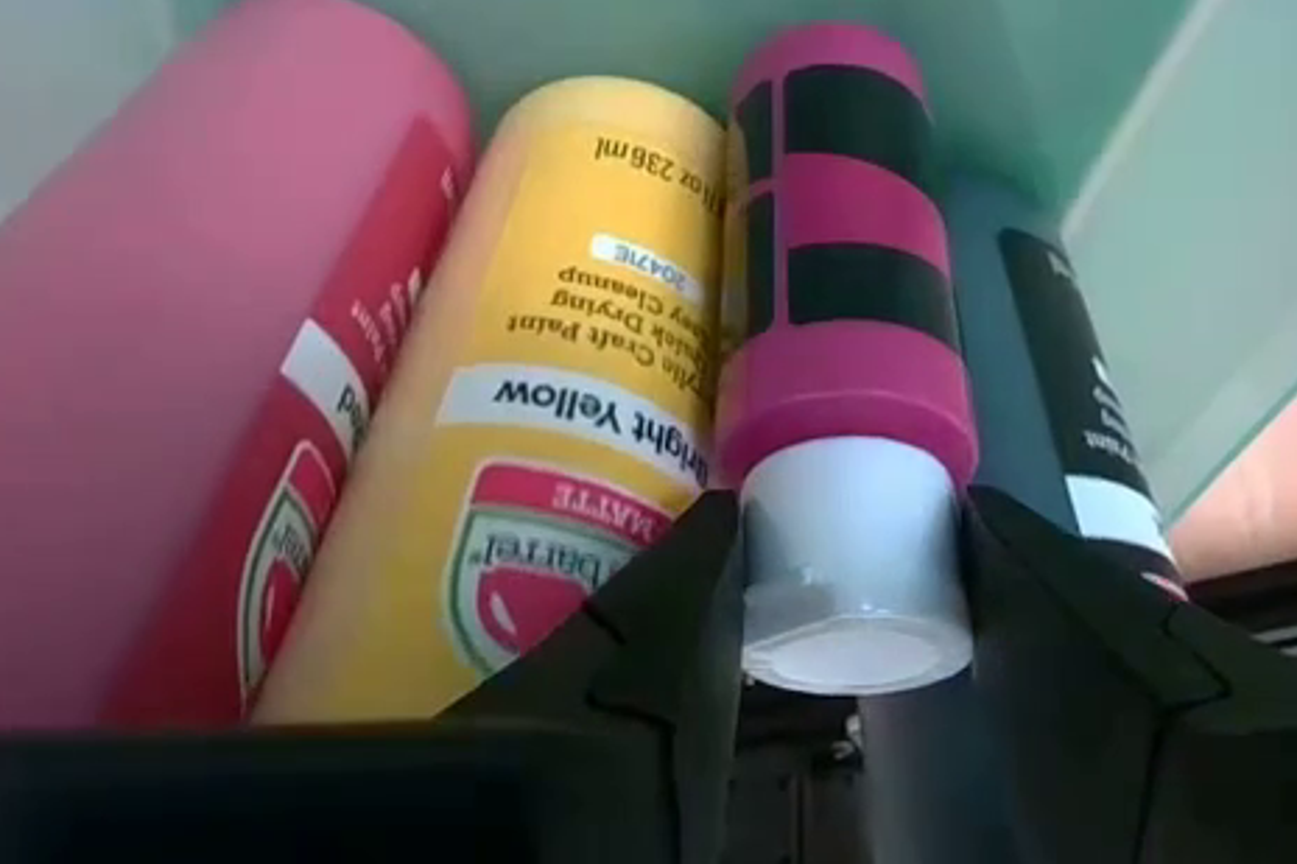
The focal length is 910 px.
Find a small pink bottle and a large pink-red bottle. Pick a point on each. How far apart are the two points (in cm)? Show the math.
Small pink bottle: pixel (839, 415), depth ≈ 10.2 cm
Large pink-red bottle: pixel (146, 356), depth ≈ 9.6 cm
Difference in the image plane ≈ 7.4 cm
Depth difference = 10.2 - 9.6 = 0.6 cm
Total distance = √(difference in the image plane² + depth difference²) = √(7.4² + 0.6²) = 7.4 cm
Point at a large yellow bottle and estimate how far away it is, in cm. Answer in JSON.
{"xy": [529, 471], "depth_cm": 10.3}
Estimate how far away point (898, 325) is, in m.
0.108
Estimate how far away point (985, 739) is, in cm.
10.4
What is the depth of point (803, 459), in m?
0.100
